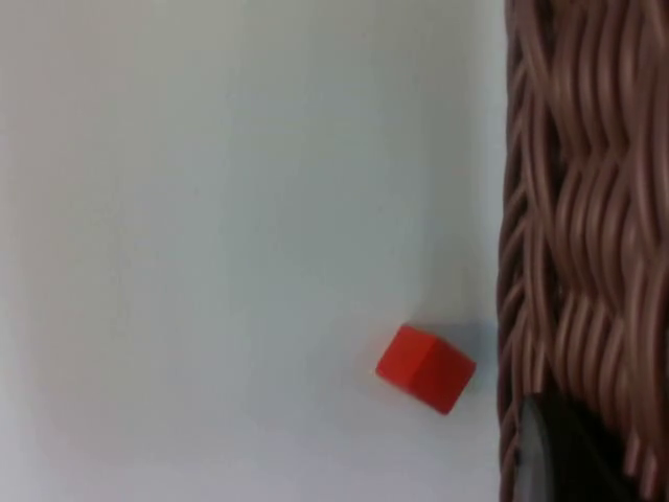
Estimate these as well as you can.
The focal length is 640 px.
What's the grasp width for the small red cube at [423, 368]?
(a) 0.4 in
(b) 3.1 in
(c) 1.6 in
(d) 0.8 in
c
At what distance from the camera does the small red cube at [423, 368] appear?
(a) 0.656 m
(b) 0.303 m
b
